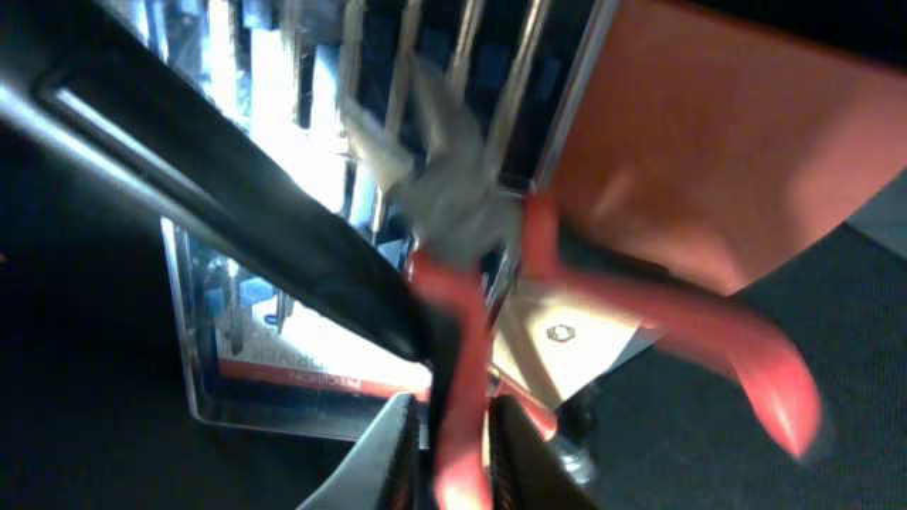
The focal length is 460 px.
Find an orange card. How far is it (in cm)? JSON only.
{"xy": [709, 157], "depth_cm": 9.0}
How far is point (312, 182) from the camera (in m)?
0.098
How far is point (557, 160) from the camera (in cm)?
9.3
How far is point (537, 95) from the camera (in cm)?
9.0
